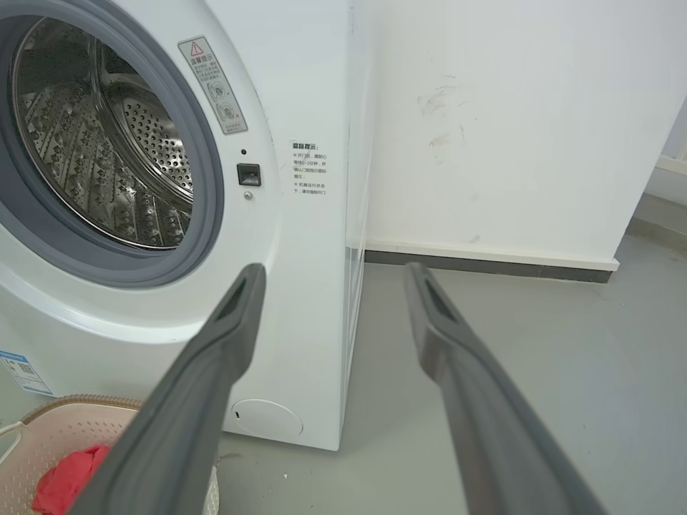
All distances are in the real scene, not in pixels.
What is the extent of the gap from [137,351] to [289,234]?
0.32 meters

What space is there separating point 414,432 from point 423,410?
0.05 m

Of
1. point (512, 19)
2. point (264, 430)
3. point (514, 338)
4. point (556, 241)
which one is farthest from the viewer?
point (556, 241)

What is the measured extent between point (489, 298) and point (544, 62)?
1.844ft

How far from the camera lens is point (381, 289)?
975mm

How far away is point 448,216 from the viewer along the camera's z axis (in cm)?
96.4

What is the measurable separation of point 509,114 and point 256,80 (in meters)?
0.72

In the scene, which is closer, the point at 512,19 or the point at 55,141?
the point at 55,141

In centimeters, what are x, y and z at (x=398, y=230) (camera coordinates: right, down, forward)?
(15.6, -7.8, 101.2)

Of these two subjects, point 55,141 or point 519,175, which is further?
point 519,175

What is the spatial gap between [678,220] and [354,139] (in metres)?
1.42

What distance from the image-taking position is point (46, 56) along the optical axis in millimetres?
525

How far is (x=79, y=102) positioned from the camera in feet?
2.16

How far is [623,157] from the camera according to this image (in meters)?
0.82

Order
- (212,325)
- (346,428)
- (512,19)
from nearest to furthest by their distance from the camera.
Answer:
1. (212,325)
2. (346,428)
3. (512,19)

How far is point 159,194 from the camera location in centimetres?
75.3

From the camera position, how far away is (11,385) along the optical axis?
0.67 m

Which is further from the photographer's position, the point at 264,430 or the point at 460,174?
the point at 460,174

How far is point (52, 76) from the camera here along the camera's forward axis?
56.5 centimetres

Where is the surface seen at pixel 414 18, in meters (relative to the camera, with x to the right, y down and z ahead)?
(0.151, -0.509, 0.739)

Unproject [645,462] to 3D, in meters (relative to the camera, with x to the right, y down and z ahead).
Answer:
(0.508, 0.346, 0.586)

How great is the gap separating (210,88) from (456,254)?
2.759ft

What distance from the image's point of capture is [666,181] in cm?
126.3
